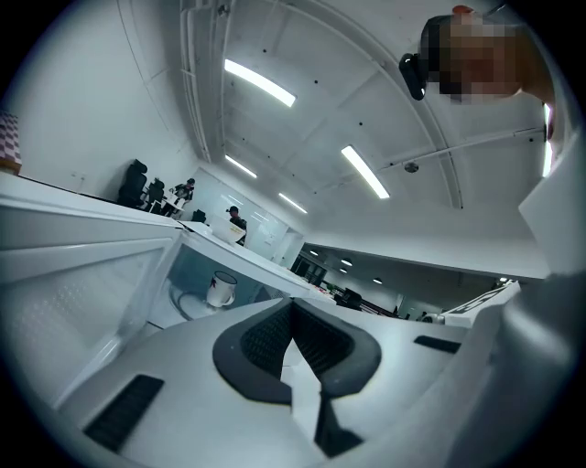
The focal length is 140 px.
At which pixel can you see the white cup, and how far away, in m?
(221,290), 0.355 m

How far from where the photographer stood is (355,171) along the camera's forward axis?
3106 mm

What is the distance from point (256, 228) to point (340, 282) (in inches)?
173.25

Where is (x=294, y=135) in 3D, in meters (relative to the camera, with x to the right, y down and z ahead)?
(0.043, -2.416, 3.032)

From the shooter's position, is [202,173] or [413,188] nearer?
[413,188]

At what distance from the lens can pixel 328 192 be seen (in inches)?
177.90

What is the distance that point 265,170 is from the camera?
5.035m

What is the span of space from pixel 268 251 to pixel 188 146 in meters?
4.642

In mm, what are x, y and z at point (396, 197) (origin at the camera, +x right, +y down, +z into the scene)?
(2614, -871, 2940)

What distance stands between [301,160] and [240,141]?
2324mm

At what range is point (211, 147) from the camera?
407.6 centimetres

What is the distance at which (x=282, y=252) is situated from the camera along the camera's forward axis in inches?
219.27

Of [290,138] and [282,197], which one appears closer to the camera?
[290,138]

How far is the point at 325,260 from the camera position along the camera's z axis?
582.5cm

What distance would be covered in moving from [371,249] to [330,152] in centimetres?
261.0

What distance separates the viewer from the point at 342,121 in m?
2.105

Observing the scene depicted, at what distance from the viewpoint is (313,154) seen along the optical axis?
3.321 meters

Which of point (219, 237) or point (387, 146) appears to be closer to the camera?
point (219, 237)
